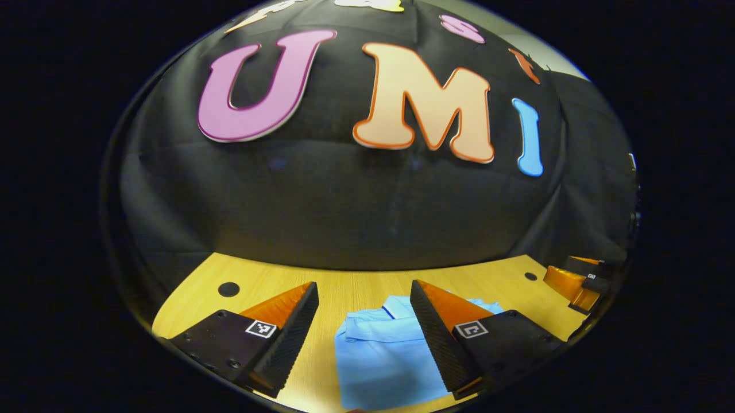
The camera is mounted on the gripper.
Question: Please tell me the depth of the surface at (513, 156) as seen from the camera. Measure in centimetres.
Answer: About 34.4 centimetres.

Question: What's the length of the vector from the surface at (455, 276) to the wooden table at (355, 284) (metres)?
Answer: About 0.256 metres.

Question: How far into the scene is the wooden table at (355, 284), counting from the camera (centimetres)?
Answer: About 36.5 centimetres.

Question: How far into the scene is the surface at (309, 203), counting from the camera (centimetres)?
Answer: About 32.9 centimetres.

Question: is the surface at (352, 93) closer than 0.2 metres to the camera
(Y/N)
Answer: N.

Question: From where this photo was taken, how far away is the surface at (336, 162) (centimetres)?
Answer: About 30.4 centimetres.

